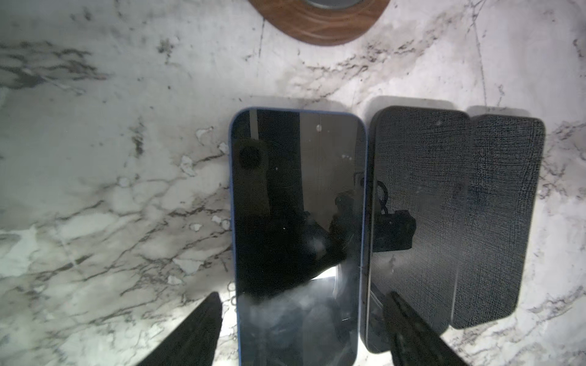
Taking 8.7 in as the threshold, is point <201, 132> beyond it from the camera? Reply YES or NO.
NO

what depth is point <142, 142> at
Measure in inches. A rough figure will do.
4 in

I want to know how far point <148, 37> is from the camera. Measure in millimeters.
88 mm

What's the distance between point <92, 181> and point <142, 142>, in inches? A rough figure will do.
1 in

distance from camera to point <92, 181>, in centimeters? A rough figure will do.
9 cm

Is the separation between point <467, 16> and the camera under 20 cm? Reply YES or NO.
YES

